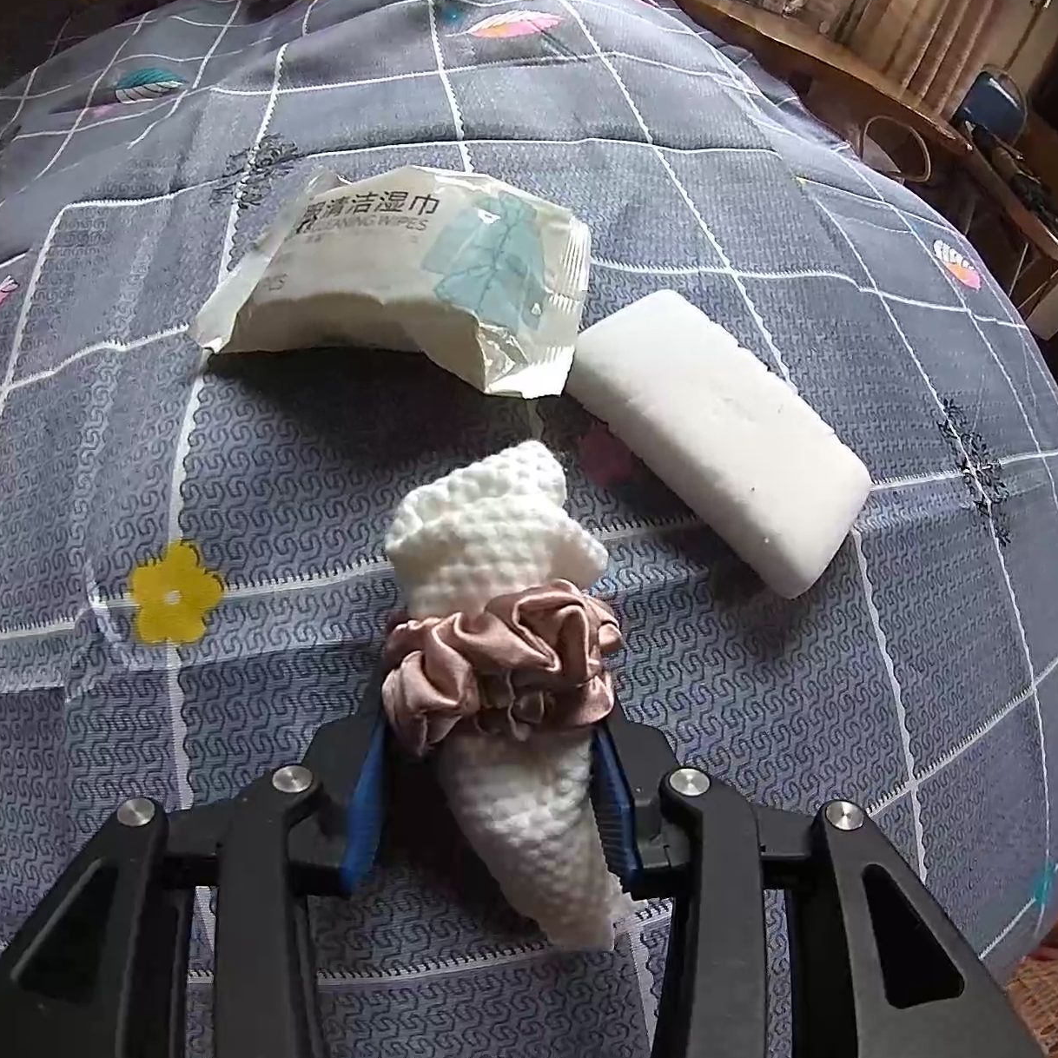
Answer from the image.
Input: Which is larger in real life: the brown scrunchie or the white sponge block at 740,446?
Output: the white sponge block
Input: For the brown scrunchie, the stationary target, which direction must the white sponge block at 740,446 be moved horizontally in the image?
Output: left
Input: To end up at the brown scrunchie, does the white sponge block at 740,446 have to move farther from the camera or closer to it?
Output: closer
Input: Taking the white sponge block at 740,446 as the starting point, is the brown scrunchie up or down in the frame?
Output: down
